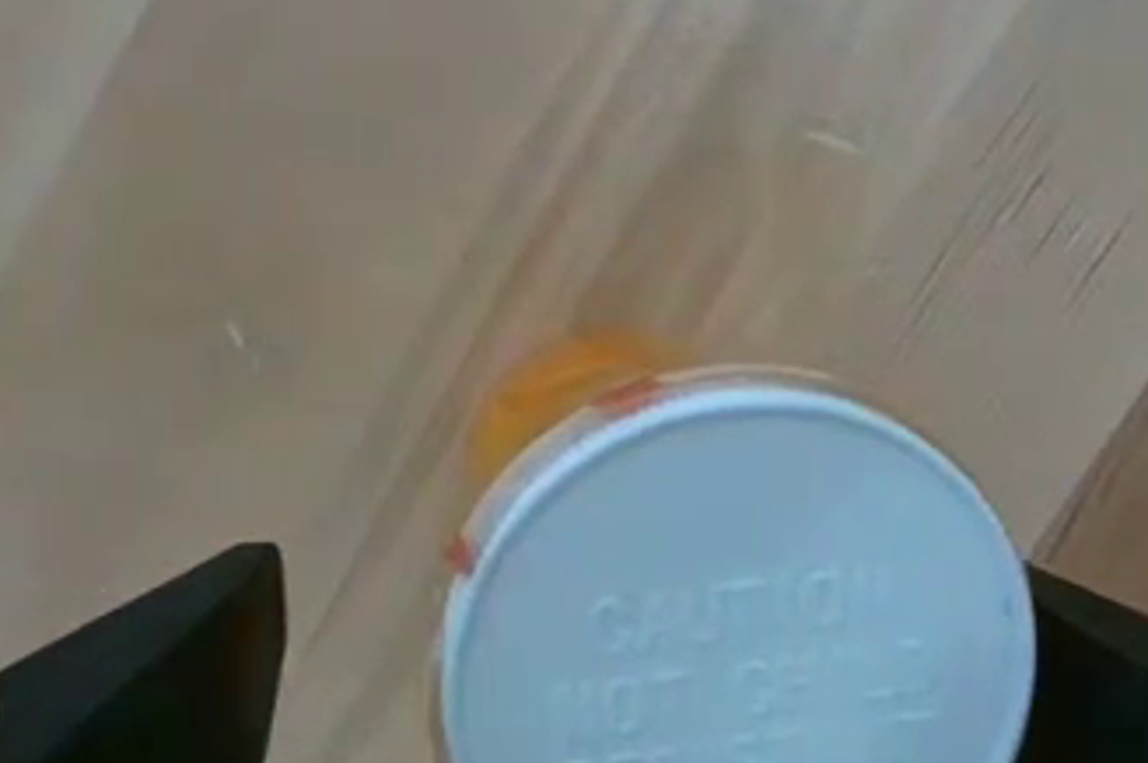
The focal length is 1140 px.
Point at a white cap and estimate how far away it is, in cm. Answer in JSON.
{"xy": [733, 687], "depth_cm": 8.3}
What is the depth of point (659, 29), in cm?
13.7
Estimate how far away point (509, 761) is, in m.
0.083
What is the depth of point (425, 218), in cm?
13.9
